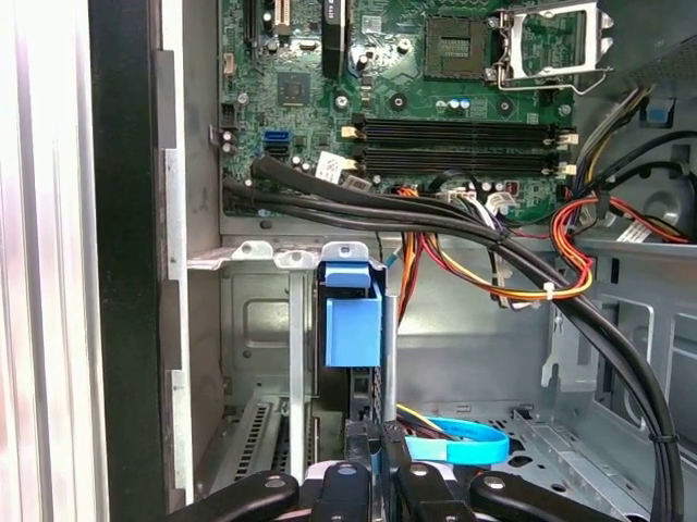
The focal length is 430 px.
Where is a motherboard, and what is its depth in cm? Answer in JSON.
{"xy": [376, 84], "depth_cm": 29.2}
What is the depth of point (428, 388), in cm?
33.4
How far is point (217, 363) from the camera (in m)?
0.294
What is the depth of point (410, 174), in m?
0.296
